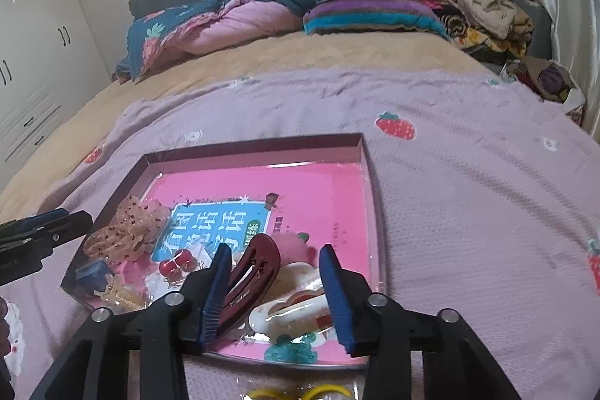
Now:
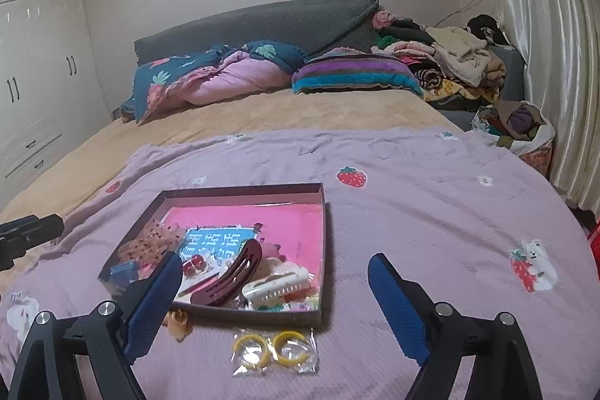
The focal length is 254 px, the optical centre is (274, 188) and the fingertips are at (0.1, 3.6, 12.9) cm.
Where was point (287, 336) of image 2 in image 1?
[323, 392]
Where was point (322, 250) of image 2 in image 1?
[371, 240]
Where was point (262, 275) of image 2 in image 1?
[282, 291]
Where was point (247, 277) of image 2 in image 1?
[258, 294]
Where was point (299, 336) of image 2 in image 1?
[342, 391]
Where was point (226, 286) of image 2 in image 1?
[227, 308]
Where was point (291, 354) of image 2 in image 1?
out of view
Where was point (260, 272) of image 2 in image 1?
[279, 285]
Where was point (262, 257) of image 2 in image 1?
[280, 266]
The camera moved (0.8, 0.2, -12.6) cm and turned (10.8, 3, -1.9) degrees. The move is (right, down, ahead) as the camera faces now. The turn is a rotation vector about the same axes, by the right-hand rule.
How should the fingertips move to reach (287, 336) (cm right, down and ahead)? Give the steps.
In image 1: (323, 392)
Lens distortion: too large to triangulate
Depth by eye ≈ 22.1 cm
Right of the camera ≈ 1.3 cm
Down from the camera ≈ 14.6 cm
From the fingertips = (right, down, depth) - fingertips = (1.3, 14.6, 22.1) - (0.1, 3.6, 12.9) = (1.2, 11.0, 9.2) cm
Between the fingers? no
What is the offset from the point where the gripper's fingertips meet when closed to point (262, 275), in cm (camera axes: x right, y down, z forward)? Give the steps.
In image 1: (282, 291)
Lens distortion: small
Without the rotation = (282, 291) rotated by (-10.8, -3, 1.9) degrees = (264, 352)
Parallax in y = 352 - 275 = 77 px
Pixels from centre = 352 - 188 = 164 px
Depth = (focal length · move down - pixels from centre · move ahead) / parallax = (254 · 0.2 - 164 · (-12.6)) / 77 = (50.8 - (-2066.4)) / 77 = 2117.2 / 77 = 27.5 cm
Right of the camera ≈ -1.4 cm
Down from the camera ≈ 9.8 cm
From the fingertips = (right, down, depth) - fingertips = (-1.4, 9.8, 27.5) - (0.1, 3.6, 12.9) = (-1.5, 6.2, 14.6) cm
Between the fingers? no
